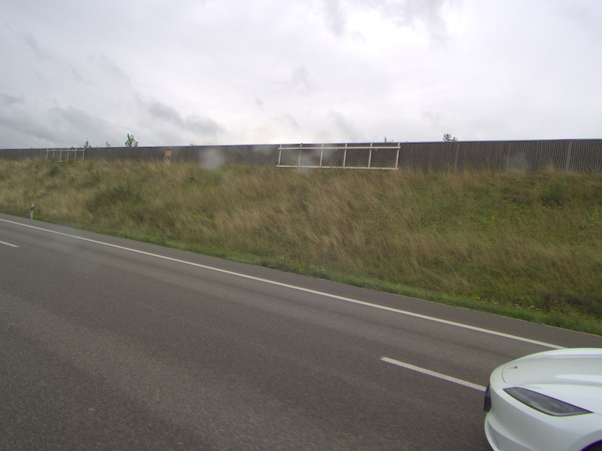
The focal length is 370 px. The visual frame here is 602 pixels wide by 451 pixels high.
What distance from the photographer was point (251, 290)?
8.96m

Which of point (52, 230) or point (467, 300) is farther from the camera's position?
point (52, 230)

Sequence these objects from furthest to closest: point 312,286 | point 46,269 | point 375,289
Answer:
point 375,289
point 312,286
point 46,269

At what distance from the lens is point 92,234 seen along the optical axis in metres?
20.5

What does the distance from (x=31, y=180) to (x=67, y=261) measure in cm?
4411

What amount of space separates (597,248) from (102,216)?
3074 cm

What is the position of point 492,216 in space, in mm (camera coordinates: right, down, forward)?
(9562, -431, 18067)

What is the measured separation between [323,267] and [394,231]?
4.21m

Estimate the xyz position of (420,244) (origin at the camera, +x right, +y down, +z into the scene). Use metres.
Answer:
(5.55, 0.84, 16.98)

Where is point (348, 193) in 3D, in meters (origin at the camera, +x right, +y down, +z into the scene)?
(3.05, -1.94, 23.50)

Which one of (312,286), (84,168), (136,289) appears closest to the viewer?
(136,289)

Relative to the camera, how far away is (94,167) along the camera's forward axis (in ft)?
147

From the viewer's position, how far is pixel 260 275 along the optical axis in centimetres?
1221

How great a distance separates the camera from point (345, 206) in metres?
22.2

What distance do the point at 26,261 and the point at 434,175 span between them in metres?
20.2

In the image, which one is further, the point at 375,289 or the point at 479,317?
the point at 375,289

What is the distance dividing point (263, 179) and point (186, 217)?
20.5ft

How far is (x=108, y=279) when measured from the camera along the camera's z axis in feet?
26.4

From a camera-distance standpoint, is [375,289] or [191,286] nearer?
[191,286]

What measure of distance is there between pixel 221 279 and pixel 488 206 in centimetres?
1486

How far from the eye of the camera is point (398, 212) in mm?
20113

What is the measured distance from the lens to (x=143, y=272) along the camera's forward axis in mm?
9643

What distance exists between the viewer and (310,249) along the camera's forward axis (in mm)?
18910
